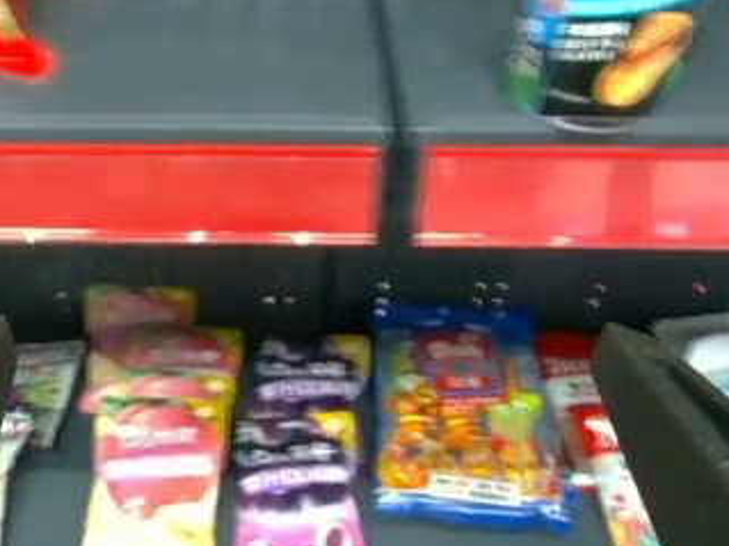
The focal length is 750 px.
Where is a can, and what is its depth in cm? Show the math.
Location: (606, 5)
Edges: (513, 43), (691, 43)
Size in pixels = 691 - 513 = 178 px
Physical size ~ 6.7 cm
Distance = focal length * physical size / size in pixels = 750 * 6.7 / 178 = 28.2 cm
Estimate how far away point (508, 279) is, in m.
0.763
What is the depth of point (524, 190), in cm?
31.3
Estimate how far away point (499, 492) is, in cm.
64.3
